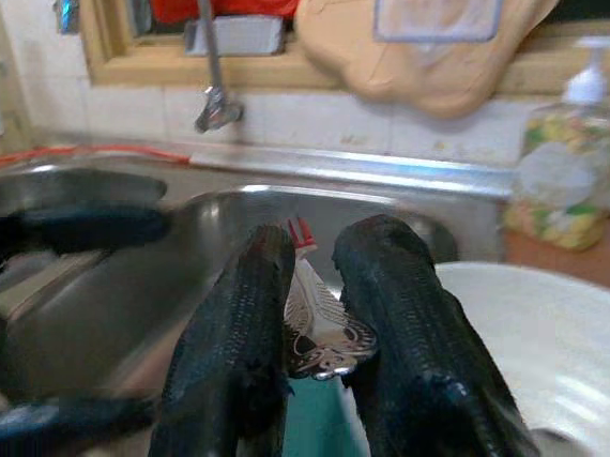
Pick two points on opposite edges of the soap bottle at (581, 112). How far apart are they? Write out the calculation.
True size ~ 18.1 cm
Opposite edges: (550, 242), (600, 36)
Size in the image = sqrt((600 - 550)**2 + (242 - 36)**2) = 212 px
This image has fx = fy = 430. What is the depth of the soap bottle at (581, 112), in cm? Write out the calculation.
Depth = focal length * true size / size in the image = 430 * 18.1 / 212 = 36.7 cm
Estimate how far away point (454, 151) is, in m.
0.540
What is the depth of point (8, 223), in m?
0.183
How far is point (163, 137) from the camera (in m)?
0.743
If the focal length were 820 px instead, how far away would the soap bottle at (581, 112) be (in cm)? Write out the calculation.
Depth = focal length * true size / size in the image = 820 * 18.1 / 212 = 70.0 cm
